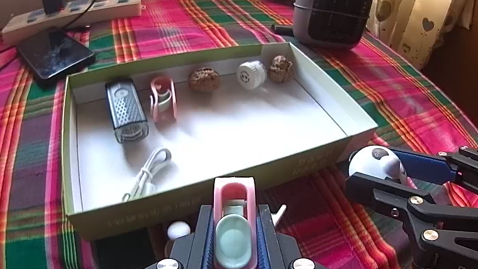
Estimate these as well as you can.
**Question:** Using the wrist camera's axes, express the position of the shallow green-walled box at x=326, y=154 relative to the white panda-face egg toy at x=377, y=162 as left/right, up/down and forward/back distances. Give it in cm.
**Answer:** 1.9 to the left, then 0.4 up, then 4.4 forward

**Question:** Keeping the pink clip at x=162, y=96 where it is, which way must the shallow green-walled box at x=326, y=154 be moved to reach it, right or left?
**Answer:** left

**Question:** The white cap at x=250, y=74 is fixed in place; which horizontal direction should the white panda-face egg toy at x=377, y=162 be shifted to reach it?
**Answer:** left

